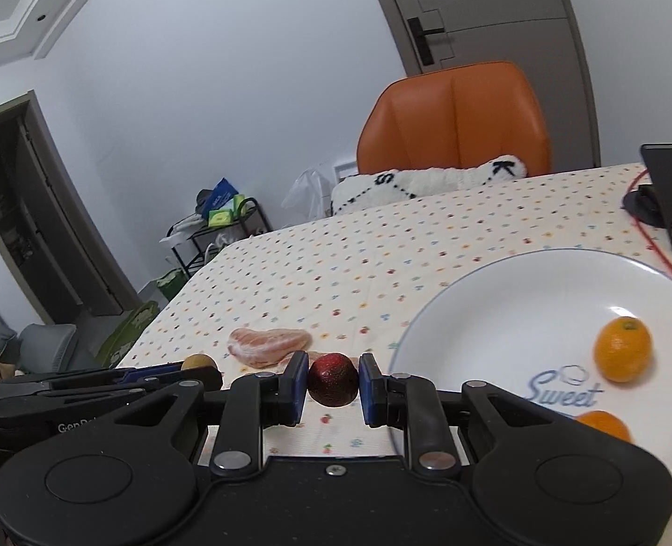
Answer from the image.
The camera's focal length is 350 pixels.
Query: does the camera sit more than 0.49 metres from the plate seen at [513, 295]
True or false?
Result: False.
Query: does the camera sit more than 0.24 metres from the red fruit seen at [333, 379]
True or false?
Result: False.
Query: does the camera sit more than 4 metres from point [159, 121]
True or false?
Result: False.
